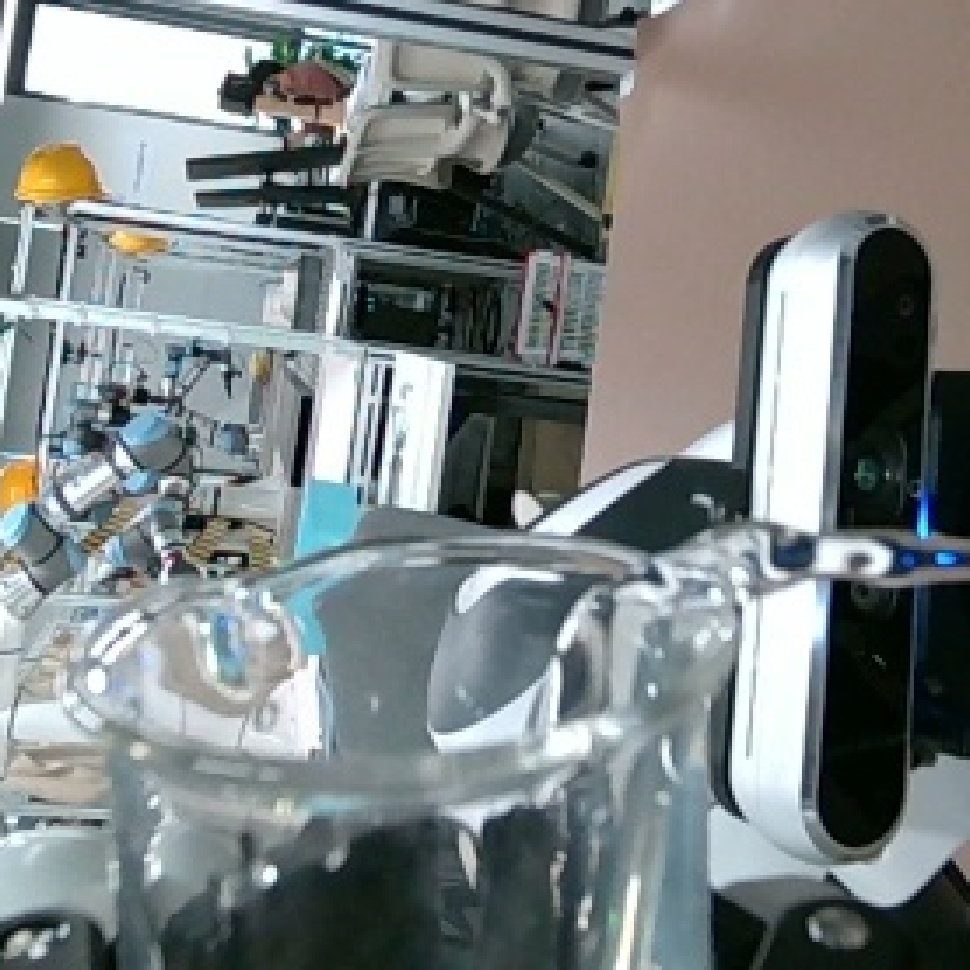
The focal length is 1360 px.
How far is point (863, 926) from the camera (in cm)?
11.1
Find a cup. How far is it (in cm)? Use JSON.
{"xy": [414, 789], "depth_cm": 9.3}
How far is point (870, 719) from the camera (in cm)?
24.4
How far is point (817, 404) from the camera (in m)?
0.254
